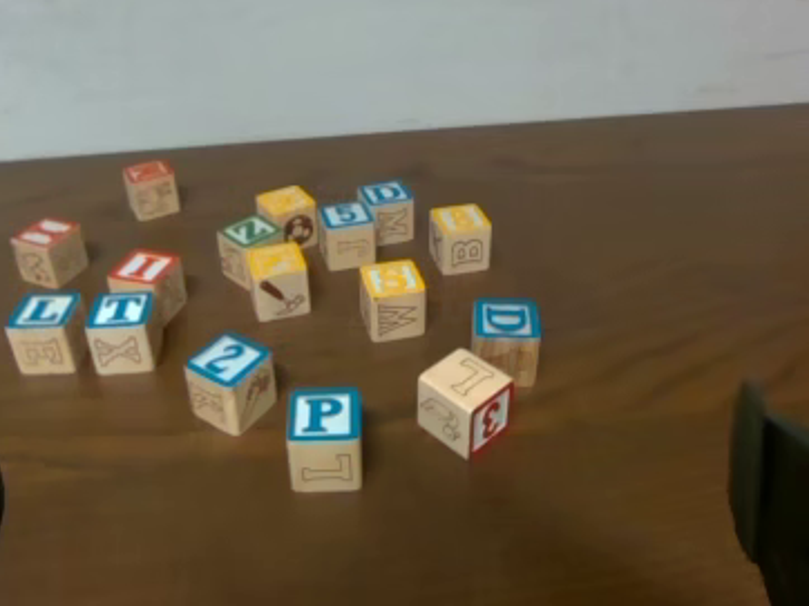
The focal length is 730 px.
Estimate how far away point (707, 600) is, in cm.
25.5
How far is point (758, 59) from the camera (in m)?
0.64
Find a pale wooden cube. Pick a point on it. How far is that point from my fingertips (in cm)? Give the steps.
Where the fingertips would meet: at (358, 494), depth: about 9.5 cm
Pale wooden cube: at (229, 374), depth: about 32.3 cm
Forward = object depth - fingertip depth = 32.3 - 9.5 = 22.8 cm
Right of the fingertips: about -5.8 cm
Down from the fingertips: about 3.1 cm
Total distance = sqrt(forward^2 + right^2 + down^2) = sqrt(22.8^2 + (-5.8)^2 + 3.1^2) = 23.7 cm
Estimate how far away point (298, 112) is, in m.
0.61
